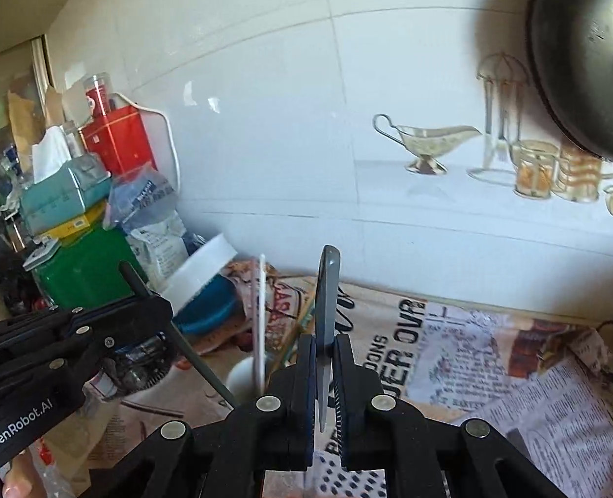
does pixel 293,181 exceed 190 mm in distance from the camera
Yes.
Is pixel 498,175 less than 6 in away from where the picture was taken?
No.
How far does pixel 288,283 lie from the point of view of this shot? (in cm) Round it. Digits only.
54
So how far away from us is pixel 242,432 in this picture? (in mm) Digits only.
62
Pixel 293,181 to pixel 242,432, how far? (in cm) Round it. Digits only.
42
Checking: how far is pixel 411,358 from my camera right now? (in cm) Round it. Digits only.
41
